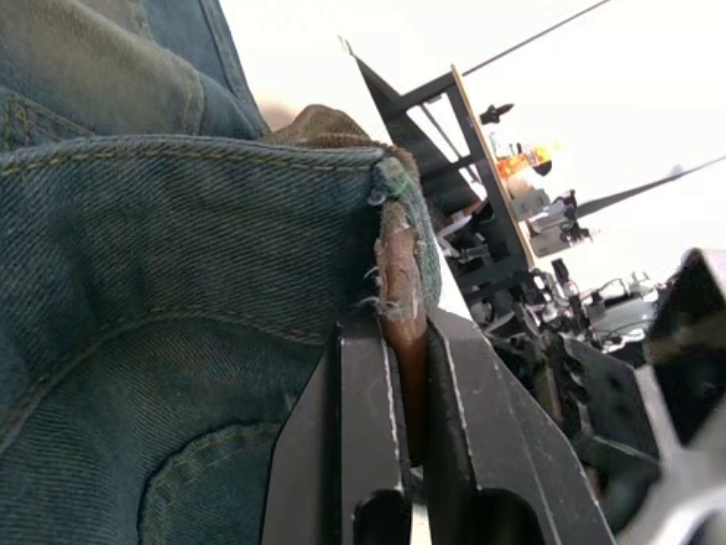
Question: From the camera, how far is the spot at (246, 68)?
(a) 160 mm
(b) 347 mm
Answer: (b) 347 mm

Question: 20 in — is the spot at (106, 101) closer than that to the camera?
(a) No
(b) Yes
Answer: (b) Yes

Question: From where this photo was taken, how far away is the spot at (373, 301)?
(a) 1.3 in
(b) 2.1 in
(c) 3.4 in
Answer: (c) 3.4 in

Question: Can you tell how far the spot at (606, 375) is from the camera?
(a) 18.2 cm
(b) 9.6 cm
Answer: (a) 18.2 cm

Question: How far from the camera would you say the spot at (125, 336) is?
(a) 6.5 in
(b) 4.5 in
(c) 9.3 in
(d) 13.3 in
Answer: (b) 4.5 in

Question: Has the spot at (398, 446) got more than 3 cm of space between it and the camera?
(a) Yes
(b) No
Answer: (a) Yes

